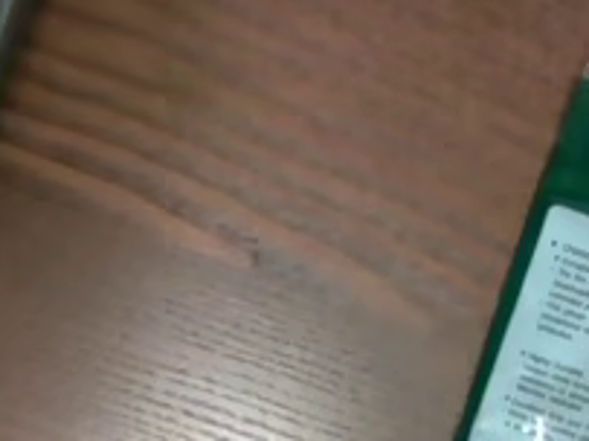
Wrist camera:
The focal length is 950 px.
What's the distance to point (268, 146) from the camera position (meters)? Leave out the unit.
0.299
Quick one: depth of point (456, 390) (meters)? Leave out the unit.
0.299
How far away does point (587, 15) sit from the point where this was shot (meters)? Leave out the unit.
0.283
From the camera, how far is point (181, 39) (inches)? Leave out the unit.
11.8
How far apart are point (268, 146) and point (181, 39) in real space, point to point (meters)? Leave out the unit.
0.040
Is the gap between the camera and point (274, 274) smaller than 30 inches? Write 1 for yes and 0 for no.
1
